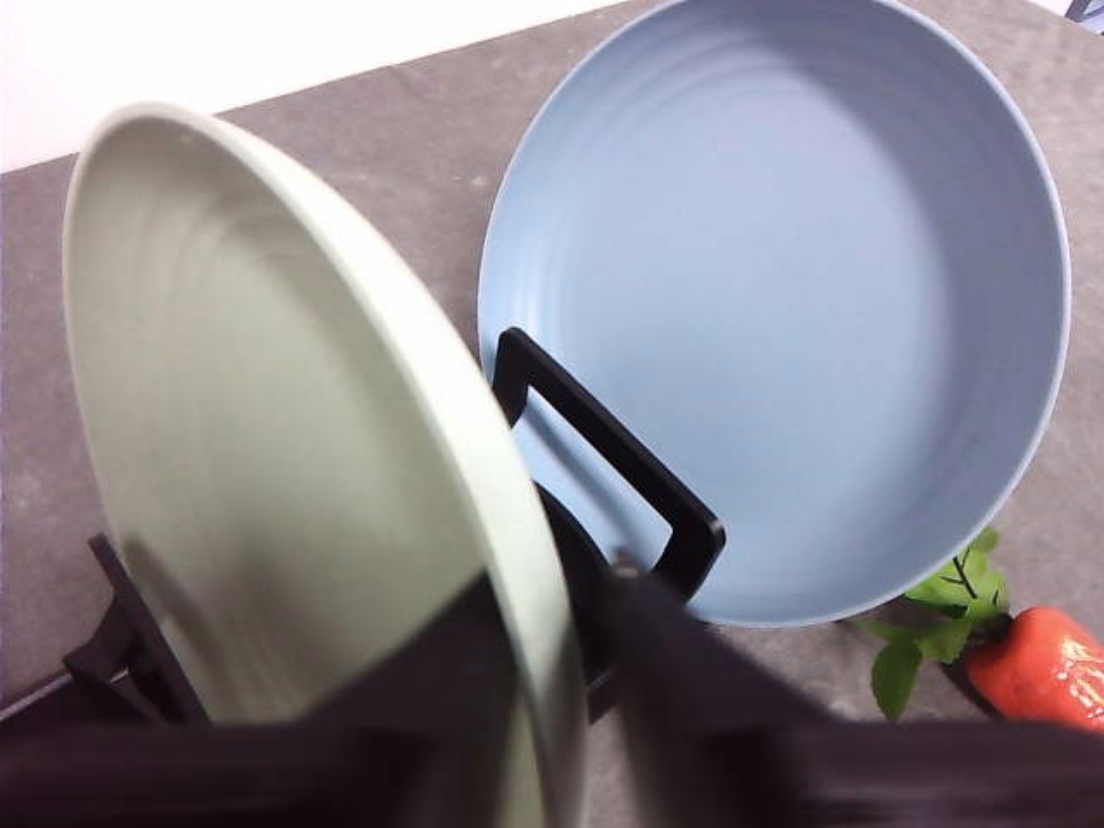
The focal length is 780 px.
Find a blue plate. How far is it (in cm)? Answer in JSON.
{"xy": [794, 311], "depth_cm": 26.3}
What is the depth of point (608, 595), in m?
0.116
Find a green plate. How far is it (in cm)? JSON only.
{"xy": [278, 468], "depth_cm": 18.3}
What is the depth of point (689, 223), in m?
0.284
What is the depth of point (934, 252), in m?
0.231
